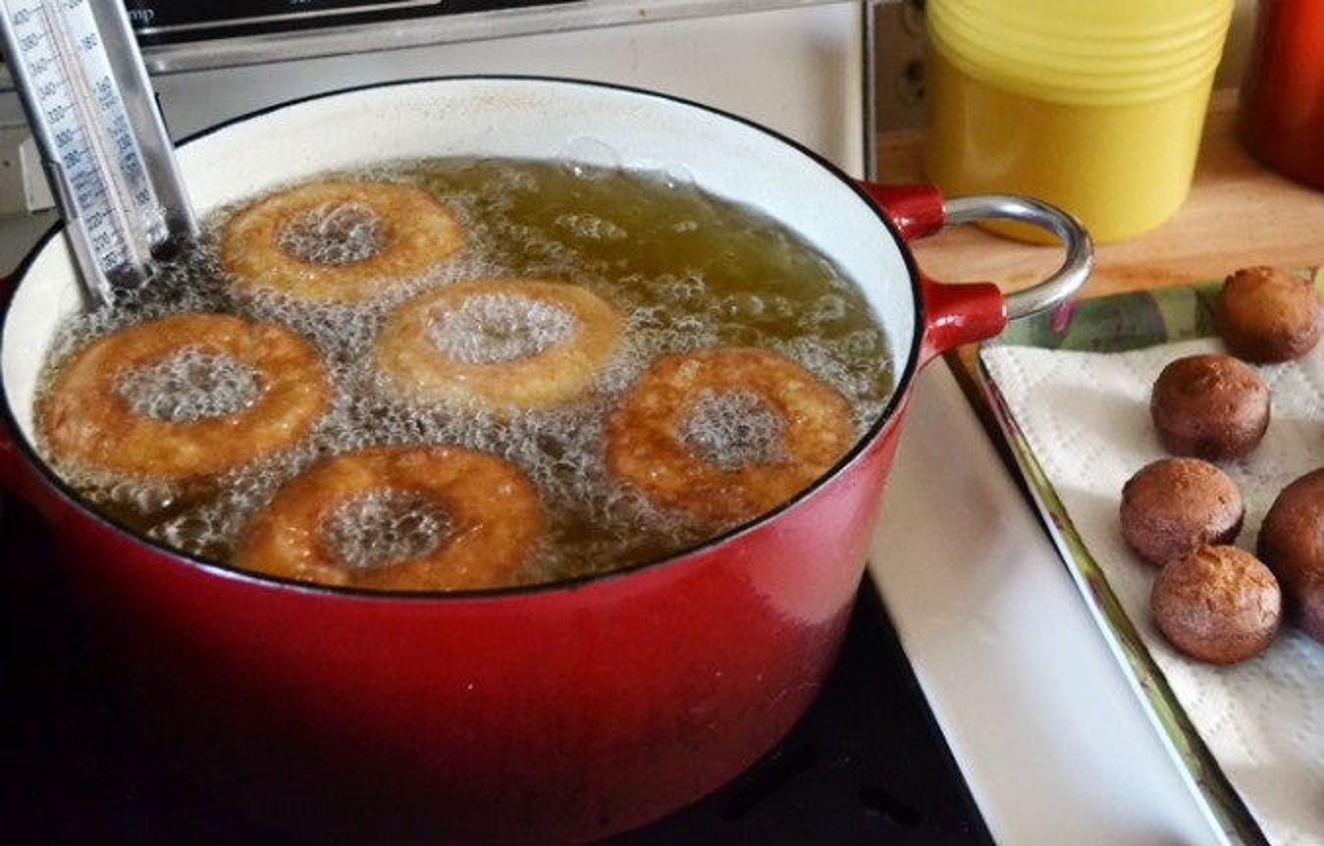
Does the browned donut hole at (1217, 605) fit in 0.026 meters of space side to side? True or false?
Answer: False
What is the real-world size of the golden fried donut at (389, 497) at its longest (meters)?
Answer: About 0.082 meters
